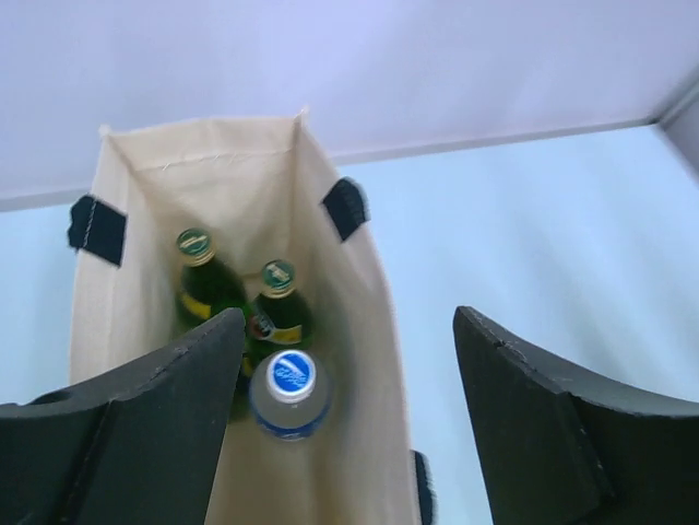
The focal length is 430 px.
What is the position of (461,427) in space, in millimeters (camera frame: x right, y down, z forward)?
(121, 179, 474)

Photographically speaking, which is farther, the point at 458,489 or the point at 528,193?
the point at 528,193

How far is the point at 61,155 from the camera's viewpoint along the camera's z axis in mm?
505

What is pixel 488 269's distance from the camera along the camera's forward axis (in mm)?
576

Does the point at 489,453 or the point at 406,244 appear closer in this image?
the point at 489,453

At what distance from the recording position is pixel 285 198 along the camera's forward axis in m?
0.38

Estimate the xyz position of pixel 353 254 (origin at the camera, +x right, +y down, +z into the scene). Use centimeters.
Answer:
(0.0, -0.8, 29.0)

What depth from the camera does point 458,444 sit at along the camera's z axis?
46.5 centimetres

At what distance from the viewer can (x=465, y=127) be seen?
2.199 feet

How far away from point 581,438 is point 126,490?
77 mm

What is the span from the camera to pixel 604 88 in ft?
2.24

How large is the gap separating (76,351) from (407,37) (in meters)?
0.46

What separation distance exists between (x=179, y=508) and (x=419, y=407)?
41.1 cm

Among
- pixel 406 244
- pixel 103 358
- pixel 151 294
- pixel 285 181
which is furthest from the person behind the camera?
pixel 406 244

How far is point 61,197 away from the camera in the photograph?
1.784ft

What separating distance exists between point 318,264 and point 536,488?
30.9 cm

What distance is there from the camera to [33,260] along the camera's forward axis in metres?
0.49

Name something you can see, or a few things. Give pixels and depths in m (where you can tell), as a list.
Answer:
- bag [262,185]: 0.346 m
- blue-capped water bottle [289,378]
